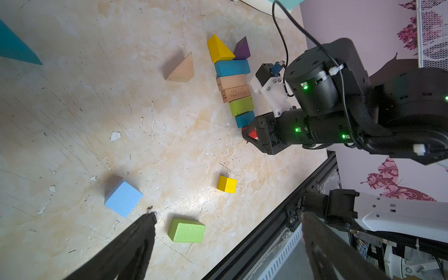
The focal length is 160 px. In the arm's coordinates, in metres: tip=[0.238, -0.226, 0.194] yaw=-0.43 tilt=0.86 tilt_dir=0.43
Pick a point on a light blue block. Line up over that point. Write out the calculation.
Light blue block: at (123, 197)
Spot straight below the gripper: (153, 184)
Gap right in the image ≈ -0.040 m
Gap up in the image ≈ -0.008 m
Image right, in the arm's axes = (cos(yaw), sin(yaw)) = (cos(-0.43), sin(-0.43)) = (0.909, -0.417)
Image up, in the arm's axes = (-sin(yaw), cos(yaw)) = (0.417, 0.909)
Move = gap right × image right + gap up × image up = -0.040 × (0.909, -0.417) + (-0.008) × (0.417, 0.909) = (-0.040, 0.009) m
Goal = tip + move = (0.238, -0.226) + (-0.040, 0.009) = (0.198, -0.217) m
Distance to move = √((-0.040)² + 0.009²) = 0.041 m
Already lined up (within 0.02 m)? 0.041 ≥ 0.02, so no
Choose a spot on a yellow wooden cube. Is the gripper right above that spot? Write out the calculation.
Yellow wooden cube: at (226, 184)
Spot straight below the gripper: (153, 184)
Gap right in the image ≈ 0.122 m
Gap up in the image ≈ -0.009 m
Image right, in the arm's axes = (cos(yaw), sin(yaw)) = (cos(-0.43), sin(-0.43)) = (0.909, -0.417)
Image up, in the arm's axes = (-sin(yaw), cos(yaw)) = (0.417, 0.909)
Move = gap right × image right + gap up × image up = 0.122 × (0.909, -0.417) + (-0.009) × (0.417, 0.909) = (0.107, -0.059) m
Goal = tip + move = (0.238, -0.226) + (0.107, -0.059) = (0.345, -0.285) m
Distance to move = √(0.107² + (-0.059)²) = 0.122 m
Lined up (within 0.02 m)? 0.122 ≥ 0.02, so no
